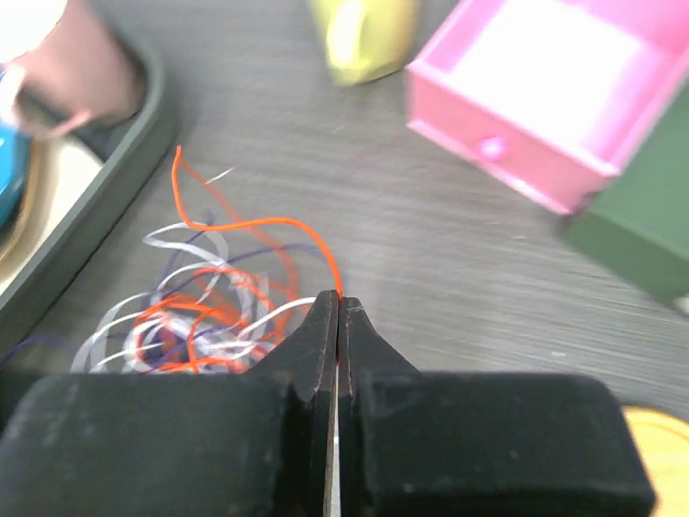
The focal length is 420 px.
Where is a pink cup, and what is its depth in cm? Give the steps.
Location: (80, 72)
Opposite edges: (8, 124), (117, 44)
Span in the image = √((117 - 8)² + (124 - 44)²) = 135 px
True span ≈ 10.7 cm
Depth = focal length · true span / span in the image = 420 · 10.7 / 135 = 33.3 cm
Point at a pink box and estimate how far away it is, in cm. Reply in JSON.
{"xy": [546, 92], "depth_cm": 34.5}
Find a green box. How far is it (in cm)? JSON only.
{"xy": [632, 228], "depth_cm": 24.9}
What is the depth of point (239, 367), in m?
0.322
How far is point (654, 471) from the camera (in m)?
0.263
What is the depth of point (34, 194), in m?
0.336
